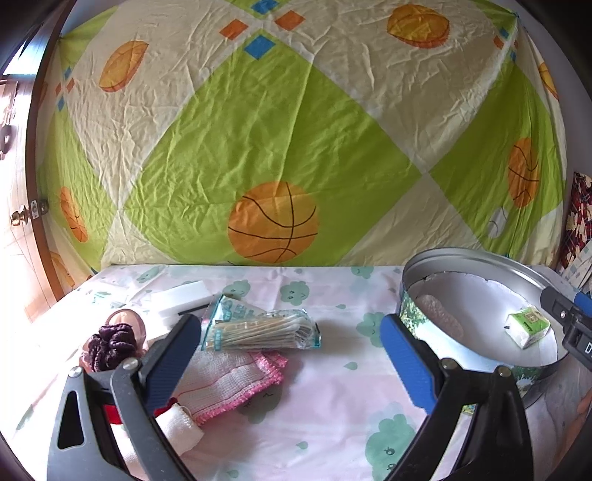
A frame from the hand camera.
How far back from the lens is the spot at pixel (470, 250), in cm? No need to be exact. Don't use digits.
Twenty-eight centimetres.
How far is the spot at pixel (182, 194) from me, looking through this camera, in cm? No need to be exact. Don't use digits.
Thirty-four centimetres.
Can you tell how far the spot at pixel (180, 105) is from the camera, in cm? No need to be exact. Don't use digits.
Twenty-seven centimetres.
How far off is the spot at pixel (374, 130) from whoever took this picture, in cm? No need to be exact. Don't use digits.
Twenty-seven centimetres.
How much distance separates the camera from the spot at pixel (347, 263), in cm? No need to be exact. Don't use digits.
Forty centimetres.
